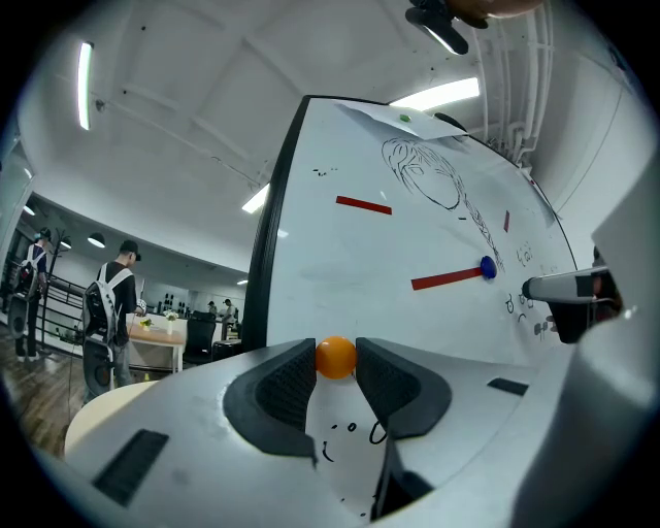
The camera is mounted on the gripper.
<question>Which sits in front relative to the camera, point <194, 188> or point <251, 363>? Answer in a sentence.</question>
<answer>Between point <194, 188> and point <251, 363>, the lens is nearest to point <251, 363>.</answer>
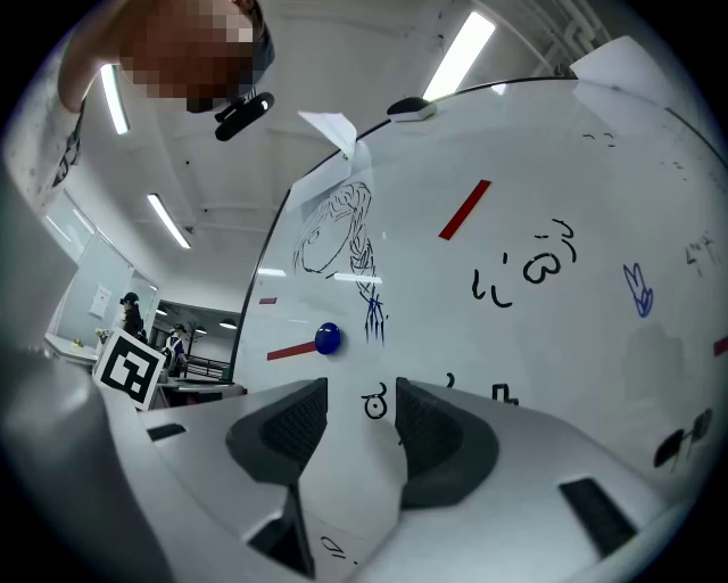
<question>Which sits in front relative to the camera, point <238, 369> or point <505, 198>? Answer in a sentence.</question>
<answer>Between point <238, 369> and point <505, 198>, the lens is nearest to point <505, 198>.</answer>
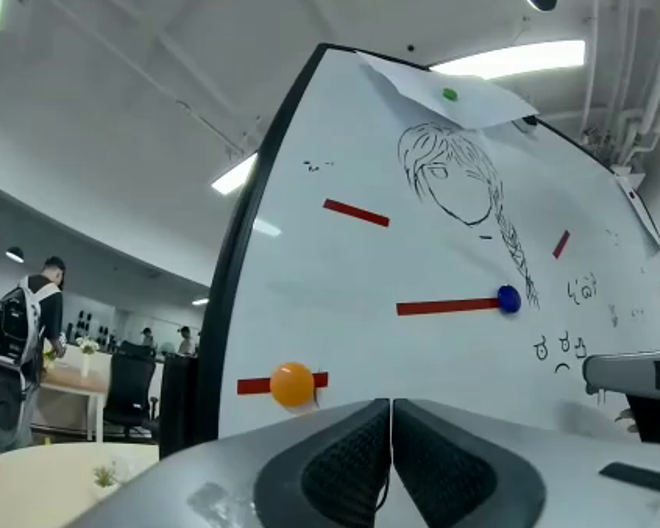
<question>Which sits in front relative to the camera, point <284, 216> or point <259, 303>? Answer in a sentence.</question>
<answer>Between point <284, 216> and point <259, 303>, the lens is nearest to point <259, 303>.</answer>
